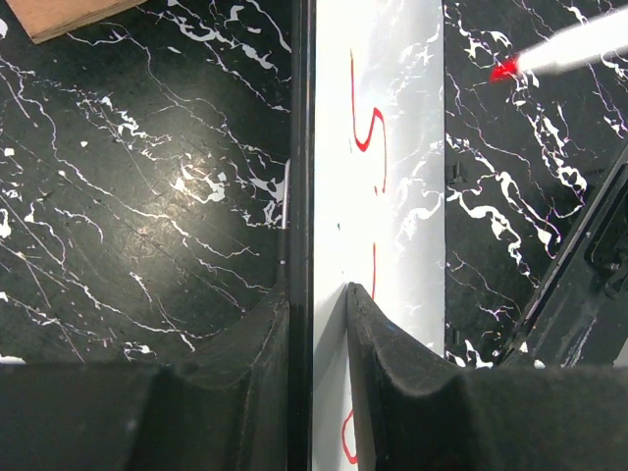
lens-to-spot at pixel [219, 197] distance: 34.6 centimetres
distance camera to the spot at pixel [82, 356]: 31.4 centimetres
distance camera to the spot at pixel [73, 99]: 31.8 centimetres
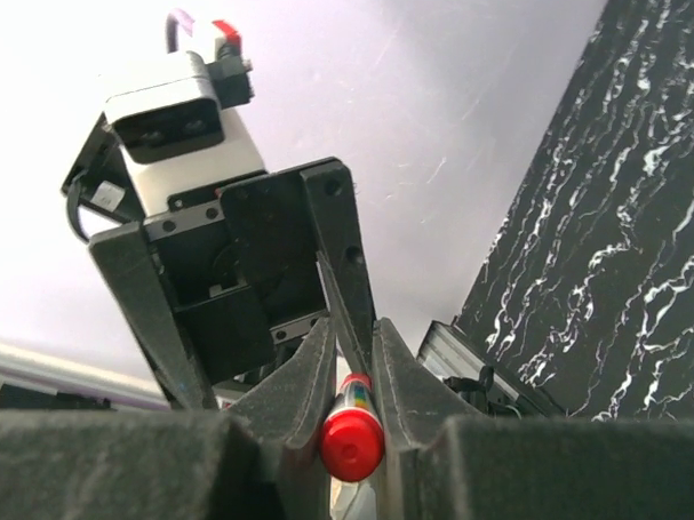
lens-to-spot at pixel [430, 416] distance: 7.6 centimetres
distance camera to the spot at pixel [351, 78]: 82.3 centimetres
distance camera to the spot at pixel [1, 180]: 72.7 centimetres
